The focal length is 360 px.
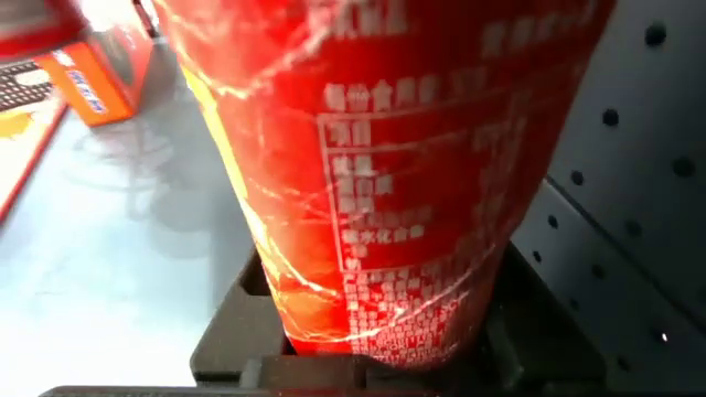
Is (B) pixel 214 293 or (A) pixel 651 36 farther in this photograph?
(B) pixel 214 293

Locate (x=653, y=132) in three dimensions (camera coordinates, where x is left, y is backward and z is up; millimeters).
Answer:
(-92, -110, 20)

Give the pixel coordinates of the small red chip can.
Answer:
(385, 165)

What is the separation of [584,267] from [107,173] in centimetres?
30.4

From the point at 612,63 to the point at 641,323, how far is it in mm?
92

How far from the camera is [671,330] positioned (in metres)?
0.119

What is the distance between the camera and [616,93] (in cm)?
12.0

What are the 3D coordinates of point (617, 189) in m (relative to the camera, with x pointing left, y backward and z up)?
(-0.094, -0.128, 0.003)

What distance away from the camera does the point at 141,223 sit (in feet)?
0.747

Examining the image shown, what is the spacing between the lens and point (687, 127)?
10.0 centimetres

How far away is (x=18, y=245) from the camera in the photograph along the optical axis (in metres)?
0.222

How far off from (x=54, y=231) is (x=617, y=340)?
30.8cm

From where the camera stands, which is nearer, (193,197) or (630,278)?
(630,278)

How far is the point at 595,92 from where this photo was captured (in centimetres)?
12.7

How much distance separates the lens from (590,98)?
0.130 metres

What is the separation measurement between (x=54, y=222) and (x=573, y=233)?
29.9 centimetres

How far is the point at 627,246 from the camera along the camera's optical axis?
0.128 metres

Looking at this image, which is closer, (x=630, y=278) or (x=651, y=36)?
(x=651, y=36)
